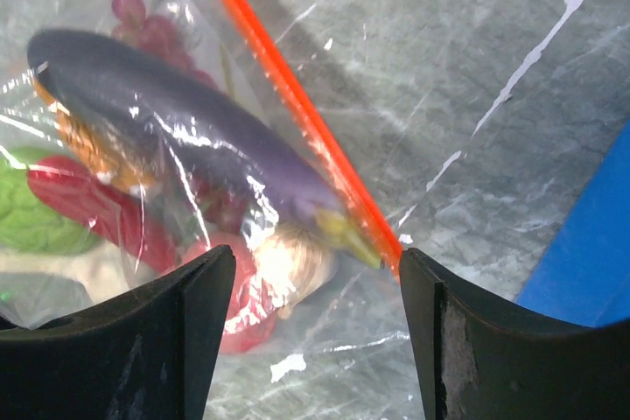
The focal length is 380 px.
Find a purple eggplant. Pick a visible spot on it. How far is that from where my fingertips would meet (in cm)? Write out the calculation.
Where the fingertips would meet: at (316, 256), depth ≈ 14.9 cm
Purple eggplant: at (170, 122), depth ≈ 17.2 cm
Forward = object depth − fingertip depth = 17.2 − 14.9 = 2.3 cm
Right of the fingertips ≈ -6.7 cm
Down from the fingertips ≈ -5.8 cm
Total distance = √(forward² + right² + down²) = √(2.3² + (-6.7)² + (-5.8)²) = 9.2 cm
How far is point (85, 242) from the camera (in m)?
0.240
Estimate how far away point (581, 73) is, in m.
0.206
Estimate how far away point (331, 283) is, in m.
0.261
